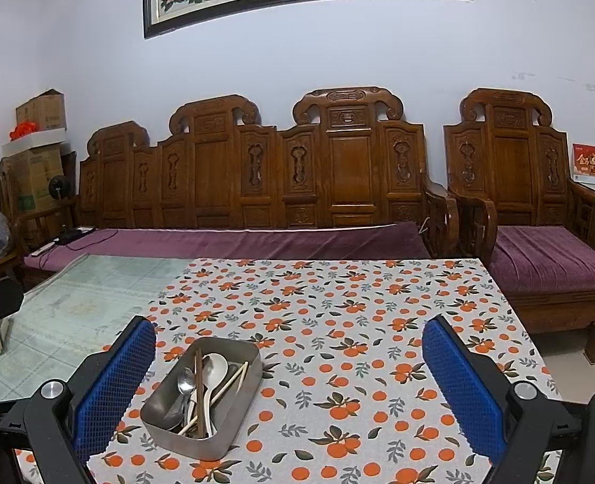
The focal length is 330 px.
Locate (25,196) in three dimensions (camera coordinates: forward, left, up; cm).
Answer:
(157.6, 174.7, 27.6)

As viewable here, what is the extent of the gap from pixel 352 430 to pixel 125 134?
6.456 ft

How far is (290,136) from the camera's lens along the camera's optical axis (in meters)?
1.542

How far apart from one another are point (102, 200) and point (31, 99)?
3.213 feet

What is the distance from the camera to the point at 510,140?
1.289 m

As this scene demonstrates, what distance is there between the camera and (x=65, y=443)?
0.048m

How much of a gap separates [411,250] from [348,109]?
73.0cm

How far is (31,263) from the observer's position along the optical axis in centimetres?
135.9

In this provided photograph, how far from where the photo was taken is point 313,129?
4.964 feet

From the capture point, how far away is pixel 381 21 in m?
1.290

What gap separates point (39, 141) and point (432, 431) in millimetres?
2373

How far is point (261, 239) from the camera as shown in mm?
1441

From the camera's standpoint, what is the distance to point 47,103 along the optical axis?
165.0 cm

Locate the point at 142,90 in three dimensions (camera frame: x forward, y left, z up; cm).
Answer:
(165.4, 92.2, 89.6)

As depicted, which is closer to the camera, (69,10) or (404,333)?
(404,333)

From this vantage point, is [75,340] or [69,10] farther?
[69,10]
